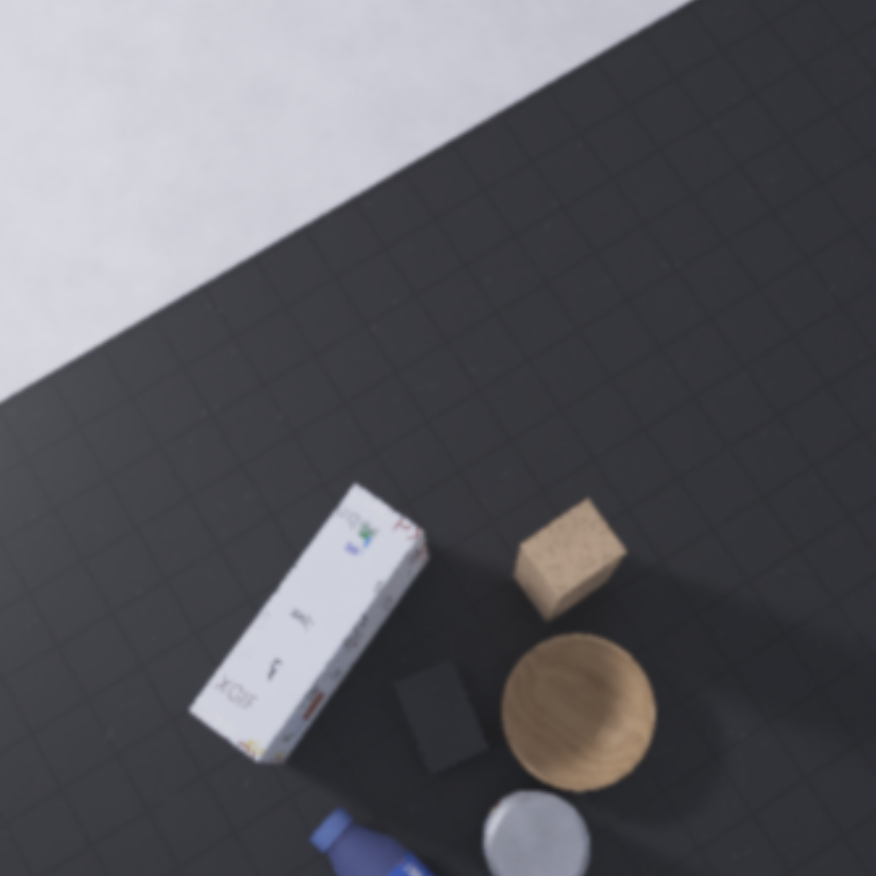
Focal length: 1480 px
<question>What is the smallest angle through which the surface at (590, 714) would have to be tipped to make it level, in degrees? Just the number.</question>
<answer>2</answer>
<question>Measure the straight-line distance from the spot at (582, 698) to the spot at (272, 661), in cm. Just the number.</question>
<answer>24.6</answer>
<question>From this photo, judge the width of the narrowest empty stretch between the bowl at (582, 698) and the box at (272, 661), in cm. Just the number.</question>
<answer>9.9</answer>
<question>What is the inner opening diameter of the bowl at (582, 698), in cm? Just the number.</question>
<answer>10.2</answer>
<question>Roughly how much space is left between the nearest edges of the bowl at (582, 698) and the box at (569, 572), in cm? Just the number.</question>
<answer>1.5</answer>
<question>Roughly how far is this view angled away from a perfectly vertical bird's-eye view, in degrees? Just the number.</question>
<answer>13</answer>
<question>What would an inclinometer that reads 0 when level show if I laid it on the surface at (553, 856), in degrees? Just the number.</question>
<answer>0</answer>
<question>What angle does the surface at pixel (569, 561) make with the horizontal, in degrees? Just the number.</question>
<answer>0</answer>
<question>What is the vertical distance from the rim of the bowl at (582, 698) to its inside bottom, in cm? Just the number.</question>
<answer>3.6</answer>
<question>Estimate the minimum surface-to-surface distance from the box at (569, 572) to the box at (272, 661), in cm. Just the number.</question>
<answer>6.5</answer>
